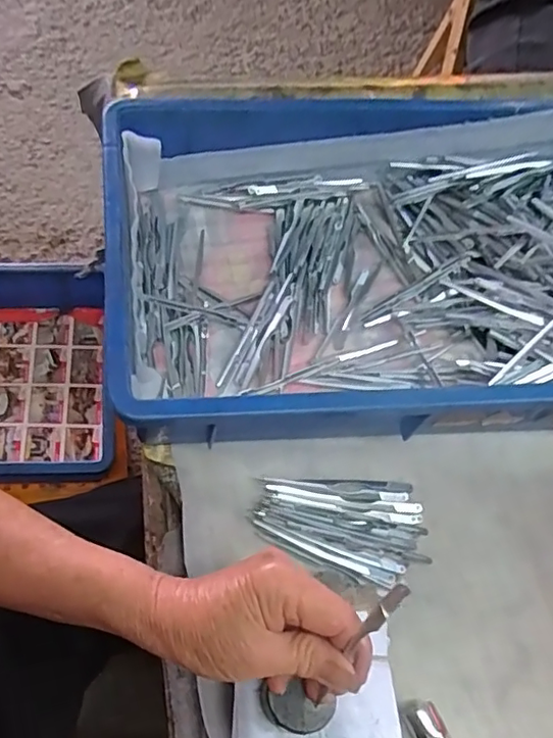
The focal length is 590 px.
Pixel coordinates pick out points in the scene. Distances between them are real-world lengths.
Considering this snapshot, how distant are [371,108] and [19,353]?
48.4cm

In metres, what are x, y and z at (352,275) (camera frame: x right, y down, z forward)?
(0.055, -0.068, 0.536)

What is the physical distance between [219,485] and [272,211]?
257 mm

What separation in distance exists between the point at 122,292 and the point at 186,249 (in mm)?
122

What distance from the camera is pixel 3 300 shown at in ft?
2.435

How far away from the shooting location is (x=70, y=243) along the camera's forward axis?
117.8cm

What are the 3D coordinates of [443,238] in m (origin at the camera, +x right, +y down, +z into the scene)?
(0.129, -0.096, 0.553)

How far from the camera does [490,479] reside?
0.463 metres

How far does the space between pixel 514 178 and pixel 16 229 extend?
913 millimetres

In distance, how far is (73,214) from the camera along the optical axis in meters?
1.188

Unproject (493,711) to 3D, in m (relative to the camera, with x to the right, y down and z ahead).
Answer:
(0.137, 0.226, 0.373)

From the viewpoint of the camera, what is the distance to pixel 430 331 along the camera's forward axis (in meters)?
0.519

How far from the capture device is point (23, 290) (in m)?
0.736

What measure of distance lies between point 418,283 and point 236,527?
0.846 feet

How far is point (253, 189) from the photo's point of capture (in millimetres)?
559

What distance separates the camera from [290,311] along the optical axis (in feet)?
1.628

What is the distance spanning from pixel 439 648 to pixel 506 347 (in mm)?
236

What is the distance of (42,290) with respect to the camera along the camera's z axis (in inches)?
29.20
